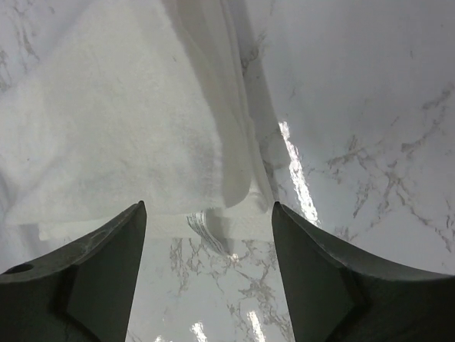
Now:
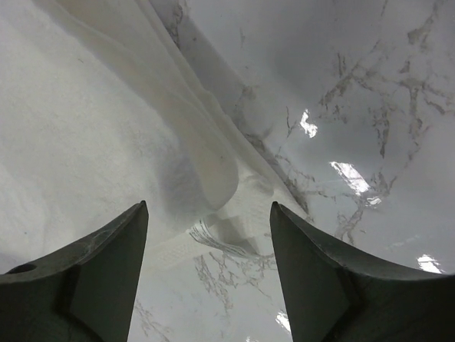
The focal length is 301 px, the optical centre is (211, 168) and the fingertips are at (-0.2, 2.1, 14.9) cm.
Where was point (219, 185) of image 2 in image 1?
[234, 189]
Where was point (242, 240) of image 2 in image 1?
[223, 239]
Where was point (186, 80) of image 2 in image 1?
[238, 103]
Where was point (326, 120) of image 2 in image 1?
[326, 175]
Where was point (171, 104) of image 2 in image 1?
[224, 118]
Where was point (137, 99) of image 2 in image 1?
[201, 103]
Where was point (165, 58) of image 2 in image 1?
[232, 81]
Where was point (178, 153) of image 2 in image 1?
[215, 154]
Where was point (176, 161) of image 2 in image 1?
[210, 159]
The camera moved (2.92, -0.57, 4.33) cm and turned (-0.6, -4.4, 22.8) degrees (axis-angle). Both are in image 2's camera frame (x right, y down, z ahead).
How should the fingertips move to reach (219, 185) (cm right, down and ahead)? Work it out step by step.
In image 1: (234, 189)
Lens distortion: small
Corrected for the turn = (234, 189) rotated by (0.6, 4.4, -22.8) degrees = (263, 171)
Shift in x = 263 - 219 = 44 px
Pixels from centre = 263 - 211 = 52 px
Depth = (focal length * move right - pixels from centre * move ahead) / shift = (301 * 2.92 - 52 * 4.33) / 44 = (878.92 - 225.16) / 44 = 653.76 / 44 = 14.9 cm
Right of the camera = (x - centre x) * depth / focal length = (219 - 211) * 14.9 / 301 = 0.4 cm
Down from the camera = (y - centre y) * depth / focal length = (185 - 168) * 14.9 / 301 = 0.8 cm
Offset = (right, down, depth) - fingertips = (0.4, 0.8, 14.9) - (-0.2, 2.1, 14.9) = (0.6, -1.3, 0.0) cm
Would closing now pinch that exact spot? maybe
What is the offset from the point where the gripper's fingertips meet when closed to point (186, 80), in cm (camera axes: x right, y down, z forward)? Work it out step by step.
In image 1: (238, 103)
Lens distortion: small
Corrected for the turn = (238, 103) rotated by (0.6, 4.4, -22.8) degrees = (233, 89)
Shift in x = 233 - 186 = 47 px
Pixels from centre = 233 - 211 = 22 px
Depth = (focal length * move right - pixels from centre * move ahead) / shift = (301 * 2.92 - 22 * 4.33) / 47 = (878.92 - 95.26) / 47 = 783.66 / 47 = 16.7 cm
Right of the camera = (x - centre x) * depth / focal length = (186 - 211) * 16.7 / 301 = -1.4 cm
Down from the camera = (y - centre y) * depth / focal length = (80 - 168) * 16.7 / 301 = -4.9 cm
Offset = (right, down, depth) - fingertips = (-1.4, -4.9, 16.7) - (-0.2, 2.1, 14.9) = (-1.2, -7.0, 1.8) cm
Would closing now pinch that exact spot? no
